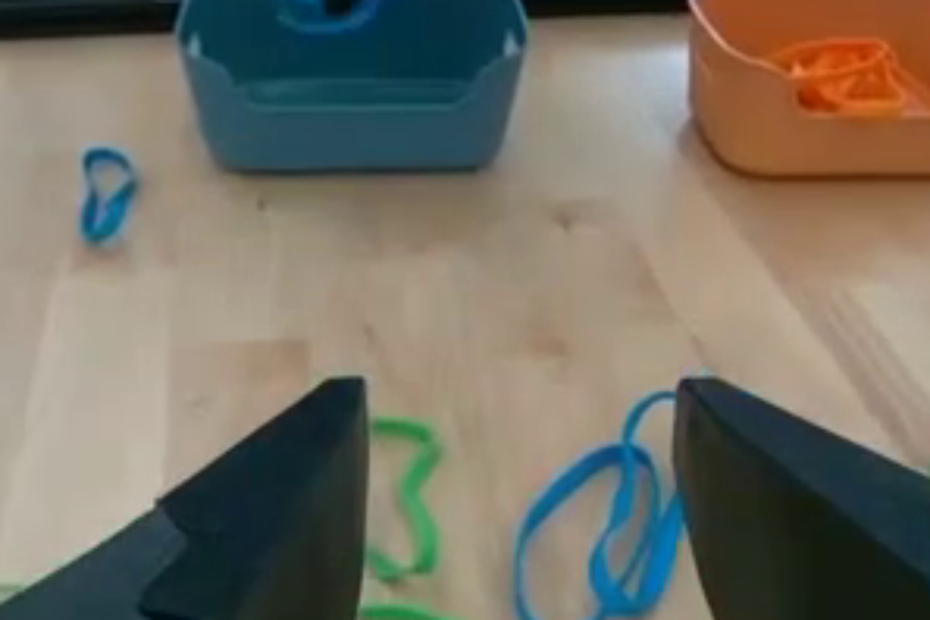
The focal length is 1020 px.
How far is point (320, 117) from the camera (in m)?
0.437
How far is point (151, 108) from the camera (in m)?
0.507
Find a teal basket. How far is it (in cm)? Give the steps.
Location: (295, 117)
Edge pixels: (186, 72), (518, 72)
Size in the image = 518 - 186 = 332 px
Real size ≈ 14.1 cm
Distance = focal length * real size / size in the image = 1020 * 14.1 / 332 = 43.3 cm
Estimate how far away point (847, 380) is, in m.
0.356
